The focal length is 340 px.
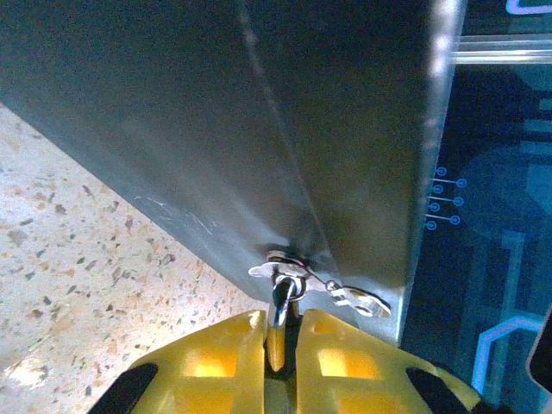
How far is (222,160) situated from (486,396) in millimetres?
709

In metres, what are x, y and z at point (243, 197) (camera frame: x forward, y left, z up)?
(0.076, 0.007, 0.002)

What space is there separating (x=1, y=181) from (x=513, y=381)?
0.736 metres

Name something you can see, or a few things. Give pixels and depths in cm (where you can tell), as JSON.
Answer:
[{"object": "metal fitting", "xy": [285, 260], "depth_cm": 9.8}, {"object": "ring", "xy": [291, 287]}, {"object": "thin metal bar", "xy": [276, 331], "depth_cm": 8.6}]

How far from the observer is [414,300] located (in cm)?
64.1

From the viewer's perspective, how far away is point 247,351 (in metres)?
0.068

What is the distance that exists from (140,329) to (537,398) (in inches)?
27.52

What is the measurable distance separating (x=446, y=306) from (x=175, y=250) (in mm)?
637

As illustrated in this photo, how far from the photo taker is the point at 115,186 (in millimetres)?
91

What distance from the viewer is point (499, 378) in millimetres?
568

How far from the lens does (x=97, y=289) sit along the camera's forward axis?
0.088 m

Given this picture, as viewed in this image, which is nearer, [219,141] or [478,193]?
[219,141]

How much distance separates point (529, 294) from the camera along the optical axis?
1.891 ft

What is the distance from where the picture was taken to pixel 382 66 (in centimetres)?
3.8

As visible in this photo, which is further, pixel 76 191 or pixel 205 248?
pixel 205 248

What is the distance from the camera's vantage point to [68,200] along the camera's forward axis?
7.7 cm

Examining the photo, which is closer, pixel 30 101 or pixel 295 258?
pixel 30 101

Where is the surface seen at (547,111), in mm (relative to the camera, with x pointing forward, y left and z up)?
(620, -507, 177)
